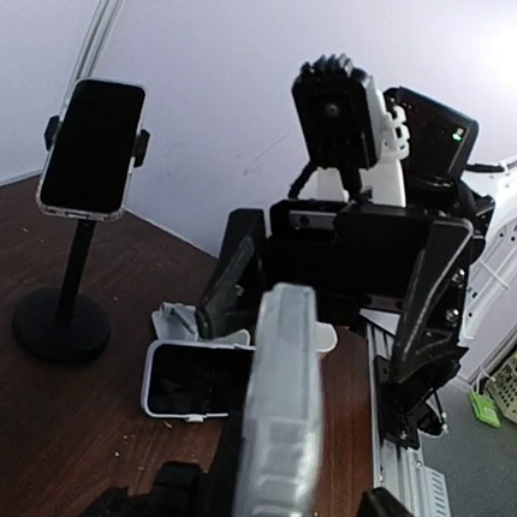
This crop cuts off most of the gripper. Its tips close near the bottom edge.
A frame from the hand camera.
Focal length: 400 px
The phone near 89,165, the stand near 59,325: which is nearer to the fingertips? The phone
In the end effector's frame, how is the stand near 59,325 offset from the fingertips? Left: 0.200 m; down: 0.103 m; forward: 0.291 m
